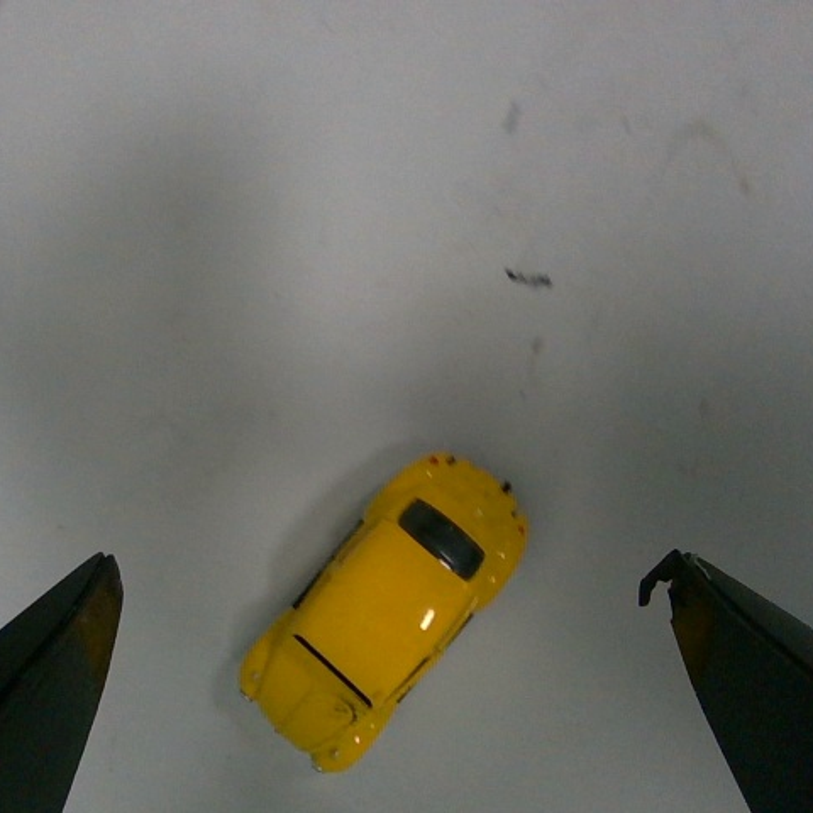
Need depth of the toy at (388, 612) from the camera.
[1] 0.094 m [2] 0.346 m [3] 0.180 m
[3] 0.180 m
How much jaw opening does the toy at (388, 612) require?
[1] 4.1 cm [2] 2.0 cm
[1] 4.1 cm
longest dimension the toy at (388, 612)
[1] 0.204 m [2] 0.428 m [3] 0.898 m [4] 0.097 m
[4] 0.097 m
